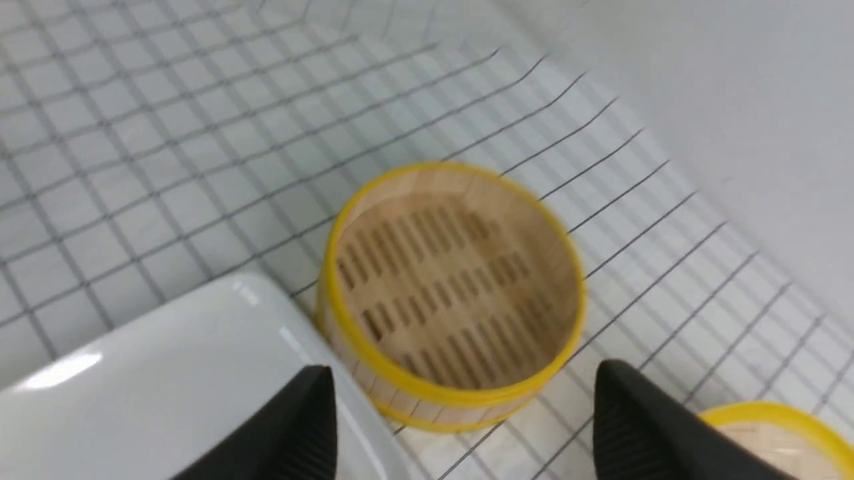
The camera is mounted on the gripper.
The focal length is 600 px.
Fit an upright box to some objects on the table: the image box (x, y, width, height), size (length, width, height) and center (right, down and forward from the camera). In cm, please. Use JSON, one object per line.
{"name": "yellow round bamboo steamer", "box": [316, 163, 268, 268], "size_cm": [22.7, 21.5, 6.3], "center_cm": [2.2, 4.2, 51.4]}

